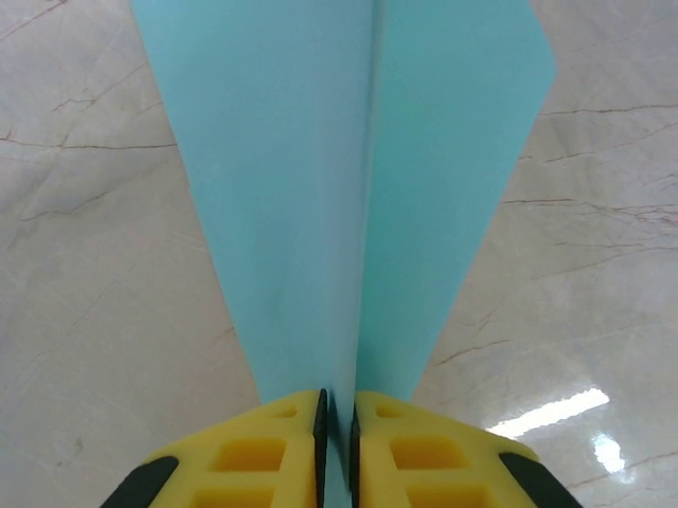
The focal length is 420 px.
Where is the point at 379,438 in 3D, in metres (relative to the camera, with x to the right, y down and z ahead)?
(0.008, 0.030, 0.067)

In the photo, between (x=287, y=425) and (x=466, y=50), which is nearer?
(x=287, y=425)

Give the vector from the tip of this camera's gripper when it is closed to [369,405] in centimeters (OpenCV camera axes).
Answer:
(0.6, -0.6, -1.3)

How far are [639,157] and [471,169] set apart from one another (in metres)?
0.04

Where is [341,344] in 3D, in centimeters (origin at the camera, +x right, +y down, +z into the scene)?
(0.2, 2.3, 10.6)

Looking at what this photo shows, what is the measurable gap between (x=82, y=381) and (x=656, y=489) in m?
0.14

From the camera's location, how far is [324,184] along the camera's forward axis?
10.9 centimetres

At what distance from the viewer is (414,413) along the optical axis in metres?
0.08

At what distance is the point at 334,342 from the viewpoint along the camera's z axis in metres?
0.11

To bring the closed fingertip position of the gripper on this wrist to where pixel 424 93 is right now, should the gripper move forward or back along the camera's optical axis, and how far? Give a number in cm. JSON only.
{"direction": "forward", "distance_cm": 1.7}

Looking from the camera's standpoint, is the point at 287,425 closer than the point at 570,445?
Yes

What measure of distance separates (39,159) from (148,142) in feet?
0.10

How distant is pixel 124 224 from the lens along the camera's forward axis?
10.5 cm

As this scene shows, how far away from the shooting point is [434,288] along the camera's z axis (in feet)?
0.34

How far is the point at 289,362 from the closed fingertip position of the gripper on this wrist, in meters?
0.02

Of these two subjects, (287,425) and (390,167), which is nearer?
(287,425)

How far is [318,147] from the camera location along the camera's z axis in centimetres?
11.0

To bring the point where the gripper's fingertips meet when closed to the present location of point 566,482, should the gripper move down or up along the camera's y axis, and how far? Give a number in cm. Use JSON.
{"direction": "down", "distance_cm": 1.9}

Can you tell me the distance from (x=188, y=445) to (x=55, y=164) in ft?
0.27

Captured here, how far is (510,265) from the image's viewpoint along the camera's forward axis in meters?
0.10

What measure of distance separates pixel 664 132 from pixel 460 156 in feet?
0.17

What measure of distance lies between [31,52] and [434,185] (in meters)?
0.11

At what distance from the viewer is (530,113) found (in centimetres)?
10.6

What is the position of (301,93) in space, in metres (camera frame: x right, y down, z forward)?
(-0.008, -0.044, 0.112)

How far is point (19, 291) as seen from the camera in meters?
0.10
